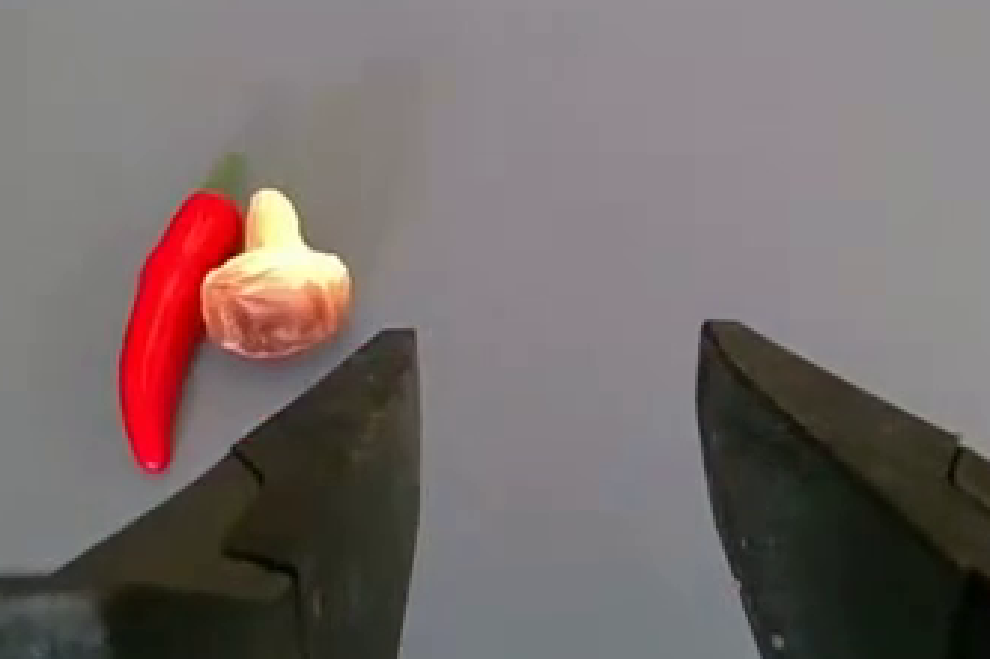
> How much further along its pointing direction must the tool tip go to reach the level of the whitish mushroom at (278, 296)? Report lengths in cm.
6.5
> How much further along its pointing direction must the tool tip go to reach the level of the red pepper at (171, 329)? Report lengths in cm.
6.9
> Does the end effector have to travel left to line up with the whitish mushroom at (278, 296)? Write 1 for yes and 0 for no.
1
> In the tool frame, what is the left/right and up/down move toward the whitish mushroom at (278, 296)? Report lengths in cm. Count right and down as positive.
[-4.3, 2.2]
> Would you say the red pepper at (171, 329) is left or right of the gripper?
left
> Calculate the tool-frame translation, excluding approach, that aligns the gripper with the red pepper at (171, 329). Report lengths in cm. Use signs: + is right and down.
[-6.5, 3.1]
